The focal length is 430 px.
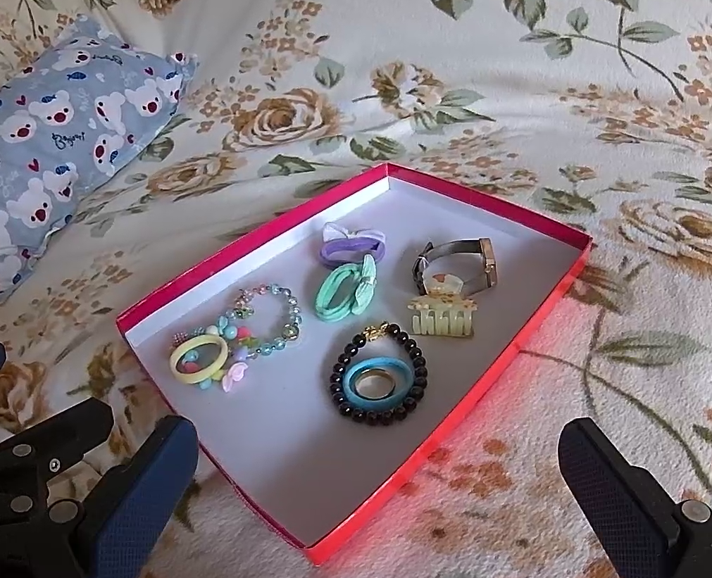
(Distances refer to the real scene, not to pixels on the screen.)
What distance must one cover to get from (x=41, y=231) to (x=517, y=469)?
2.103 feet

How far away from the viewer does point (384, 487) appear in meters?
0.169

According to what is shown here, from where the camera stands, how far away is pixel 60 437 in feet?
0.390

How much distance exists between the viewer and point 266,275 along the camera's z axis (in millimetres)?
337

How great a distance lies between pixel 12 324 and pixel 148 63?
52.6cm

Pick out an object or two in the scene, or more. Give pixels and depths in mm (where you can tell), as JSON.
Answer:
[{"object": "blue bear-print pillow", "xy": [37, 143], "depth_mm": 477}, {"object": "red box", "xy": [547, 294]}]

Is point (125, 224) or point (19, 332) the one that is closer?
point (19, 332)

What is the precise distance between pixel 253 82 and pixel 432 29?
0.932ft

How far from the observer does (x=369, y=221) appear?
38.2 centimetres

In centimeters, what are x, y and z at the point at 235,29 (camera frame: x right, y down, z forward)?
(-20.3, -42.8, 60.6)

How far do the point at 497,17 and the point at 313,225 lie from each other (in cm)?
38.9

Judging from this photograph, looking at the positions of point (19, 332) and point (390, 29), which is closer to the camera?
point (19, 332)

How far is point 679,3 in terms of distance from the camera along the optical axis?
1.159 feet

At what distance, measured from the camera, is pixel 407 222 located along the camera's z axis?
1.227ft

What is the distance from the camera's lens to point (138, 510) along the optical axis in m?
0.072

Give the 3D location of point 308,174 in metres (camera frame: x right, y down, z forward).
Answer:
(-0.057, -0.134, 0.498)

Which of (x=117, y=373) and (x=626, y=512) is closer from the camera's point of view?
(x=626, y=512)

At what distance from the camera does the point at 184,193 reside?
1.744 ft
